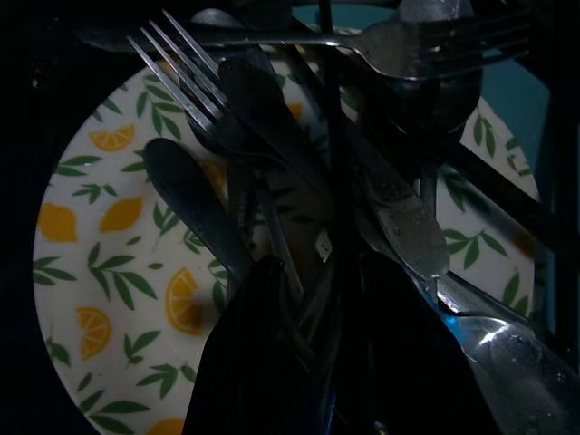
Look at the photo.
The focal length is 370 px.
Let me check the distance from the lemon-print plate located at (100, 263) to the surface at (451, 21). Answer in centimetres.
16.4 centimetres

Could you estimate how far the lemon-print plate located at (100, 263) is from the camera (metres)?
0.134 metres

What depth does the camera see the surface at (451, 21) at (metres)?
0.143 metres

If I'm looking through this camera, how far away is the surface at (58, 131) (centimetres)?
16.0 centimetres

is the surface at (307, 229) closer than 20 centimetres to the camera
yes

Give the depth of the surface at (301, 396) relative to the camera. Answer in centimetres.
7.7 centimetres

